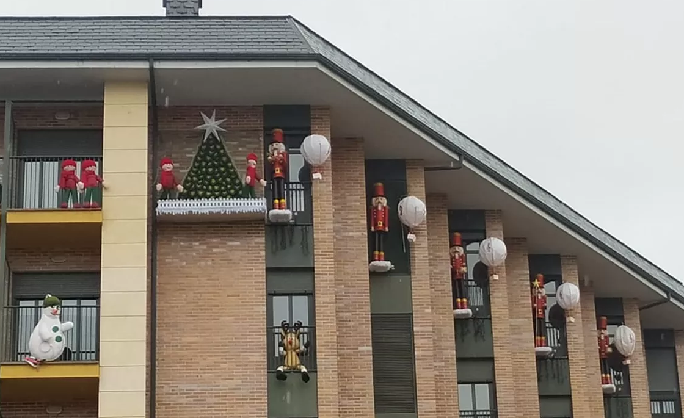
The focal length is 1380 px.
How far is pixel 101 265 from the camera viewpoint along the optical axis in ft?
81.9

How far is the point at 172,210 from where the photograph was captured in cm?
2588

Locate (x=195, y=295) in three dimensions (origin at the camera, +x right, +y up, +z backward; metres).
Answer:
(-2.76, -1.64, -26.01)

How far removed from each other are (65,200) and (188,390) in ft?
13.9

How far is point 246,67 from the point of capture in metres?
25.7

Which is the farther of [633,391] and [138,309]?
[633,391]

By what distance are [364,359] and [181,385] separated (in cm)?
376

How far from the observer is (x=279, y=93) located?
2687cm

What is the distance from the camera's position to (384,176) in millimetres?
29246

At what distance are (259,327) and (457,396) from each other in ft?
18.4

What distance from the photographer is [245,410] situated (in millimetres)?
25311

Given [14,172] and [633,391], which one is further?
[633,391]

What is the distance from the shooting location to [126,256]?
82.0 ft

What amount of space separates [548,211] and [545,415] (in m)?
4.76

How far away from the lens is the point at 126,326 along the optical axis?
966 inches

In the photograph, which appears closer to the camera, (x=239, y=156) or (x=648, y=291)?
(x=239, y=156)

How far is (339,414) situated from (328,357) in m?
1.28

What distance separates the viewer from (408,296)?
28063mm

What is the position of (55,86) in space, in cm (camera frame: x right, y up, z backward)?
(-547, 233, -2631)

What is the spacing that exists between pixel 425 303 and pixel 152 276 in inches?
223

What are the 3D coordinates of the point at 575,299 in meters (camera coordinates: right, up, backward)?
(5.42, -2.10, -31.96)
